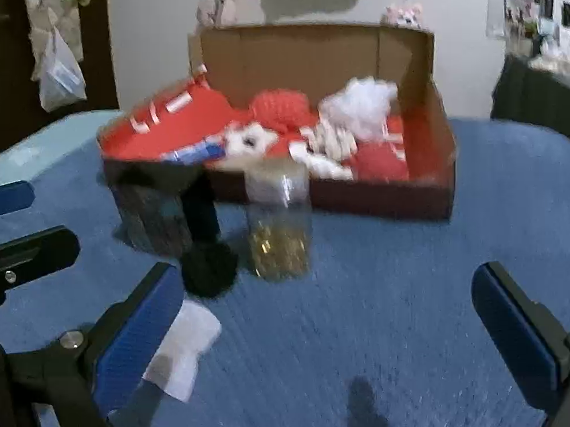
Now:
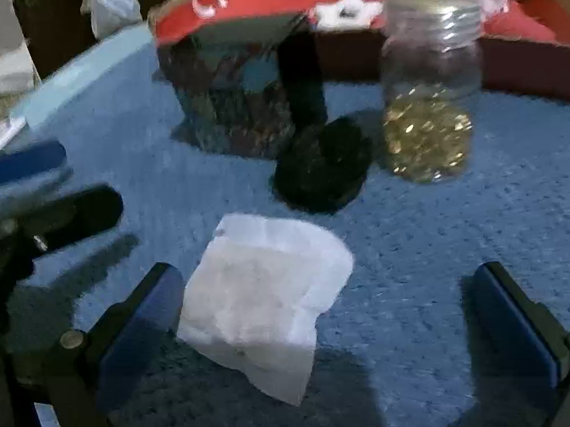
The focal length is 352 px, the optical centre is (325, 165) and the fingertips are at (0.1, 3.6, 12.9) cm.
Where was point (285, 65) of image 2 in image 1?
[186, 205]
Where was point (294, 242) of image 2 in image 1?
[187, 314]
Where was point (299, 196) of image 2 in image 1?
[193, 286]
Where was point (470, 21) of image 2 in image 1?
[301, 186]
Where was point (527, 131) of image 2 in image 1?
[362, 245]
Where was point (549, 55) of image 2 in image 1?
[384, 190]
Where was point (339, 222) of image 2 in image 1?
[217, 304]
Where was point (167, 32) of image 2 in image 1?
[111, 147]
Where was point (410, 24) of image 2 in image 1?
[258, 189]
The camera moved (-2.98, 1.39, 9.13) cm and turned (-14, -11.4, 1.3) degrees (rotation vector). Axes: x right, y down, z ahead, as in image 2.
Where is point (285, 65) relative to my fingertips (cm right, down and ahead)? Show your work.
In image 1: (186, 205)
Lens distortion: too large to triangulate
Depth by eye ≈ 14.4 cm
Right of the camera = (x - centre x) * depth / focal length = (285 - 325) * 14.4 / 352 = -1.6 cm
Down from the camera = (y - centre y) * depth / focal length = (65 - 165) * 14.4 / 352 = -4.1 cm
From the fingertips = (right, down, depth) - fingertips = (-1.6, -4.1, 14.4) - (0.1, 3.6, 12.9) = (-1.7, -7.7, 1.5) cm
Between the fingers? no
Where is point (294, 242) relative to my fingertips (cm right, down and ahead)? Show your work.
In image 1: (187, 314)
Lens distortion: too large to triangulate
Depth by eye ≈ 12.5 cm
Right of the camera = (x - centre x) * depth / focal length = (294 - 325) * 12.5 / 352 = -1.1 cm
Down from the camera = (y - centre y) * depth / focal length = (242 - 165) * 12.5 / 352 = 2.7 cm
From the fingertips = (right, down, depth) - fingertips = (-1.1, 2.7, 12.5) - (0.1, 3.6, 12.9) = (-1.2, -0.9, -0.4) cm
Between the fingers? yes
